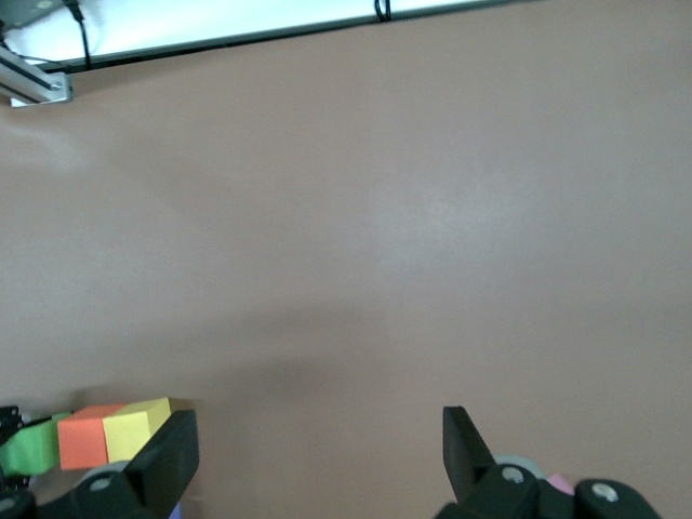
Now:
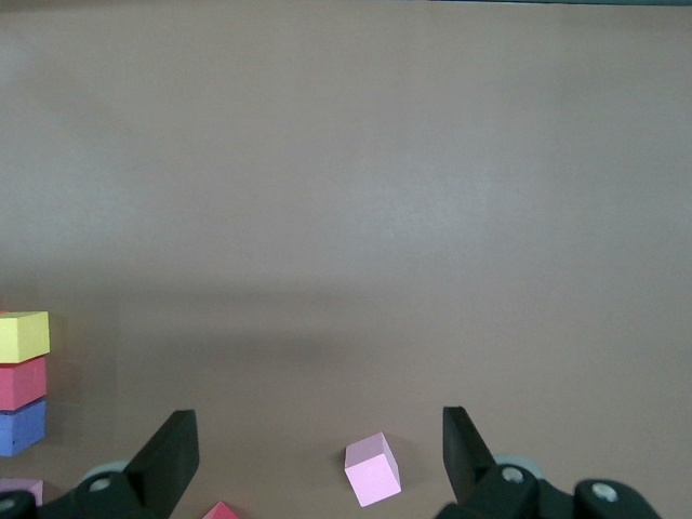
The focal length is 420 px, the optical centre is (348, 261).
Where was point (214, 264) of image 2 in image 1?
[339, 319]
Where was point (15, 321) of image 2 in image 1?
[145, 415]
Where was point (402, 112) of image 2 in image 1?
[516, 126]
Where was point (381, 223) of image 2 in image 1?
[513, 246]
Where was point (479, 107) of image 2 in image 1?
[597, 107]
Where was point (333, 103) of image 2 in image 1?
[441, 127]
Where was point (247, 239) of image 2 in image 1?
[370, 286]
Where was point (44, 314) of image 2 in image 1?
[165, 400]
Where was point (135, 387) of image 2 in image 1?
[270, 468]
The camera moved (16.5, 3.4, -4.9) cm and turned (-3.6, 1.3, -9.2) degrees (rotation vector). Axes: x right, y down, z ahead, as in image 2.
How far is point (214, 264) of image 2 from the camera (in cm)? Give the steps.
Same point in image 1: (339, 319)
Lens distortion: small
With the camera's turn undone = (339, 319) rotated by (3.6, -1.3, 9.2) degrees = (323, 290)
Disparity in x = 323 − 214 = 109 px
Pixels from centre = 323 − 348 = -25 px
Depth = (focal length × move right − pixels from centre × move ahead) / disparity = (420 × 16.5 − (-25) × (-4.9)) / 109 = (6930 − 122.5) / 109 = 6807.5 / 109 = 62.5 cm
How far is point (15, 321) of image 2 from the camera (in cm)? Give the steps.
Same point in image 1: (145, 415)
Lens distortion: small
With the camera's turn undone = (145, 415) rotated by (3.6, -1.3, 9.2) degrees = (117, 353)
Disparity in x = 117 − 15 = 102 px
Pixels from centre = 117 − 348 = -231 px
Depth = (focal length × move right − pixels from centre × move ahead) / disparity = (420 × 16.5 − (-231) × (-4.9)) / 102 = (6930 − 1131.9) / 102 = 5798.1 / 102 = 56.8 cm
